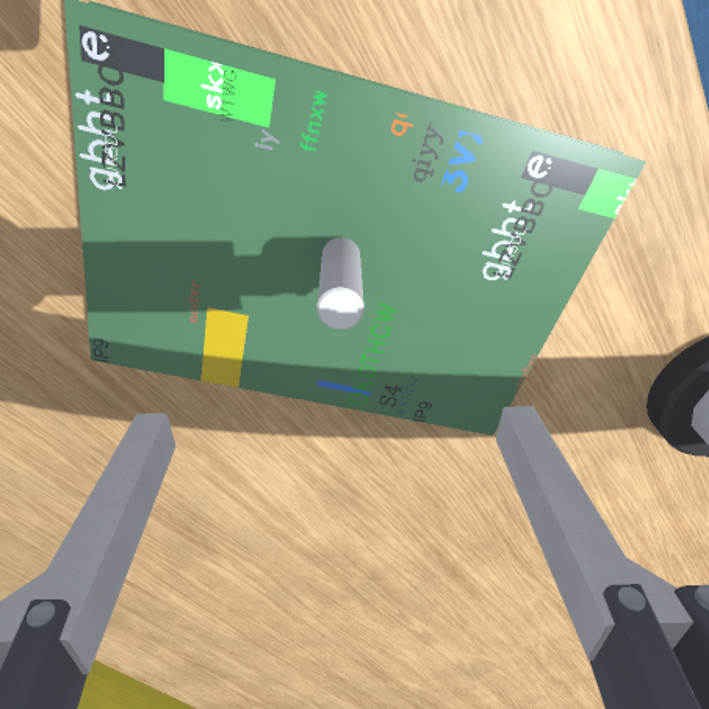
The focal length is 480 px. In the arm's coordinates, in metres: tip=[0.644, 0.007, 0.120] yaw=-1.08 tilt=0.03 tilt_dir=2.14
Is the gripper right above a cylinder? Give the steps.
Cylinder: at (340, 285)
Spot straight below the gripper: (338, 329)
Gap right in the image: about 0.002 m
Gap up in the image: about 0.018 m
Image right, in the arm's axes = (cos(yaw), sin(yaw)) = (cos(-1.08), sin(-1.08)) = (0.471, -0.882)
Image up, in the arm's axes = (-sin(yaw), cos(yaw)) = (0.882, 0.471)
Move = gap right * image right + gap up * image up = 0.002 * (0.471, -0.882) + 0.018 * (0.882, 0.471) = (0.017, 0.007) m
Goal = tip + move = (0.644, 0.007) + (0.017, 0.007) = (0.661, 0.014) m
Distance to move = sqrt(0.017^2 + 0.007^2) = 0.018 m
Lined up (within 0.02 m)? 0.018 < 0.02, so yes
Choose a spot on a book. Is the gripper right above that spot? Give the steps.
Book: at (295, 172)
Spot straight below the gripper: (338, 329)
Gap right in the image: about -0.019 m
Gap up in the image: about 0.047 m
Image right, in the arm's axes = (cos(yaw), sin(yaw)) = (cos(-1.08), sin(-1.08)) = (0.471, -0.882)
Image up, in the arm's axes = (-sin(yaw), cos(yaw)) = (0.882, 0.471)
Move = gap right * image right + gap up * image up = -0.019 * (0.471, -0.882) + 0.047 * (0.882, 0.471) = (0.033, 0.039) m
Goal = tip + move = (0.644, 0.007) + (0.033, 0.039) = (0.677, 0.046) m
Distance to move = sqrt(0.033^2 + 0.039^2) = 0.051 m
Lined up (within 0.02 m)? 0.051 >= 0.02, so no
